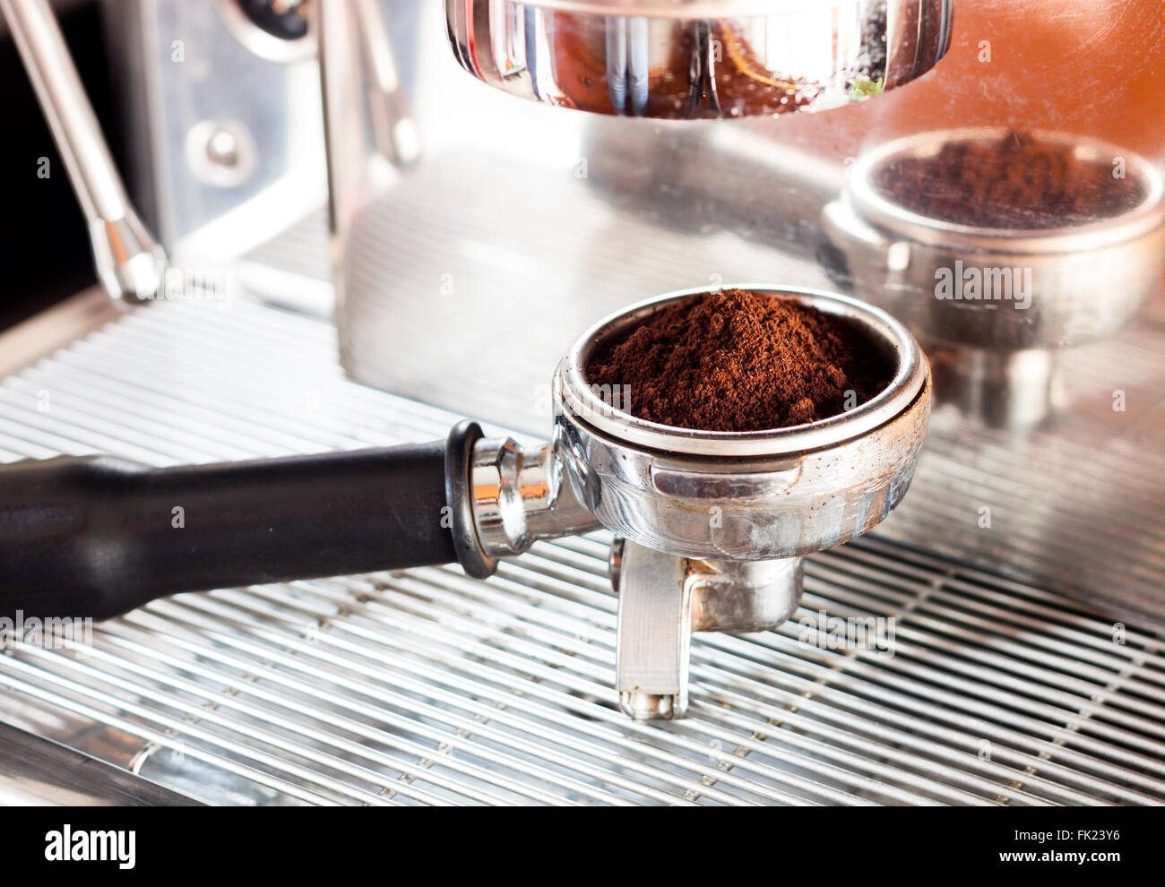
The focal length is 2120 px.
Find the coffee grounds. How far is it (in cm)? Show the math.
Position in the image: (740, 365)
Endpoints: (586, 366), (889, 365)
Apparent size = √((889 − 586)² + (366 − 365)²) = 303 px
Physical size ≈ 5.8 cm
Depth = focal length × physical size ÷ apparent size = 2120 × 5.8 ÷ 303 = 40.6 cm
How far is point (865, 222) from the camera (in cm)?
45.8
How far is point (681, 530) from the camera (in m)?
0.395
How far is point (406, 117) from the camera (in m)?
0.519
